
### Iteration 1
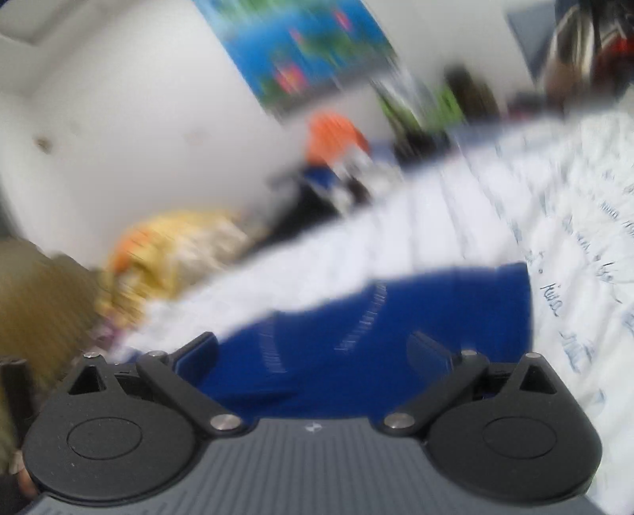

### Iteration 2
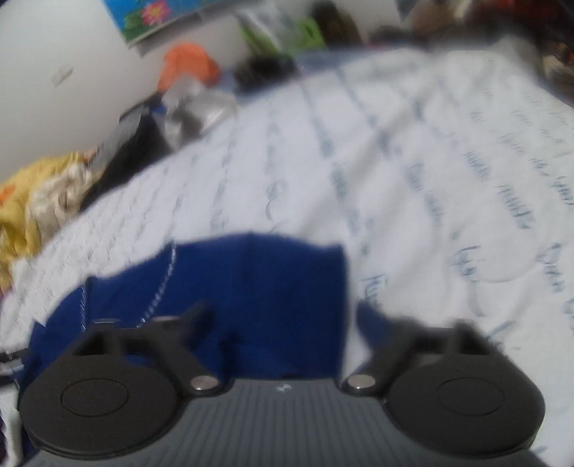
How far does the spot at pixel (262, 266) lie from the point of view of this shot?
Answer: around 20.5 cm
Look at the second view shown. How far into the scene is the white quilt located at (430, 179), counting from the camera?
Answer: around 19.9 cm
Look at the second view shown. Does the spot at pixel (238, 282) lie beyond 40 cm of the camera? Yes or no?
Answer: no
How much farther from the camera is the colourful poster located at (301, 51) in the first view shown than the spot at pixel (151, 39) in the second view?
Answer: 47.7 cm
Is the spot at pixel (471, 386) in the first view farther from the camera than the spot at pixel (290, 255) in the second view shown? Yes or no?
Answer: no
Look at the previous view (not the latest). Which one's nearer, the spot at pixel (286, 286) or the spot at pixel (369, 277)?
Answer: the spot at pixel (369, 277)
